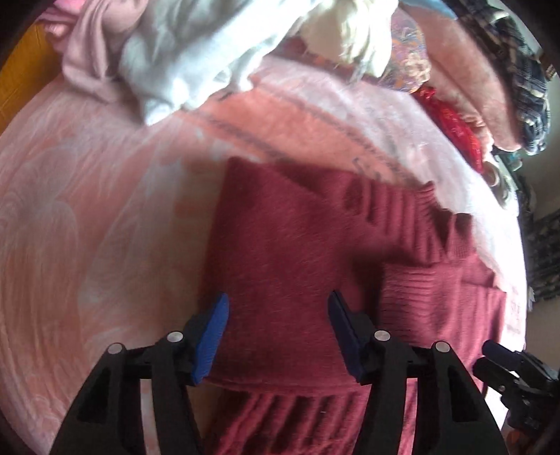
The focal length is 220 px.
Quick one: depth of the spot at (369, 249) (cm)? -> 18.0 cm
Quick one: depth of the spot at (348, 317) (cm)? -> 8.9 cm
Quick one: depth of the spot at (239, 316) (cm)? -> 12.8 cm
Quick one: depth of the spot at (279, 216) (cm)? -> 16.6 cm
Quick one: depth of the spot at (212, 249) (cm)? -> 14.8 cm
